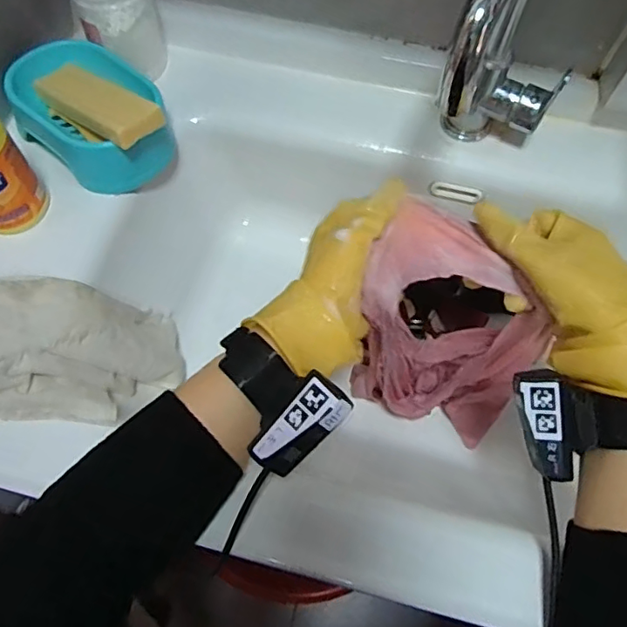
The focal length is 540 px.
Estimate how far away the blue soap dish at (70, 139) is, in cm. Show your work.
Edges: (22, 55), (166, 173)
True size: about 17.8 cm
Apparent size = sqrt((166 - 22)^2 + (173 - 55)^2) = 186 px
Depth = focal length * true size / apparent size = 540 * 17.8 / 186 = 51.7 cm
